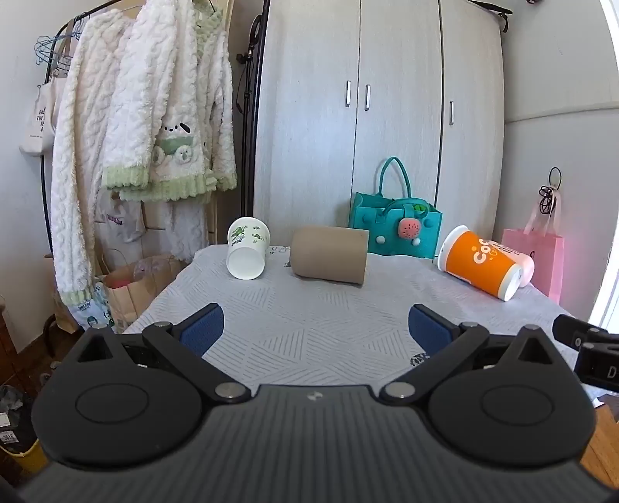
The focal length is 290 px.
What width must the gripper clear to close on the white cup seen at (248, 235)? Approx. 5.2 cm.
Which of the white cup seen at (248, 235) and the pink paper bag seen at (544, 247) is the camera farther from? The pink paper bag.
What is the distance between the camera and the orange cup seen at (465, 255)? Approx. 41.0 cm.
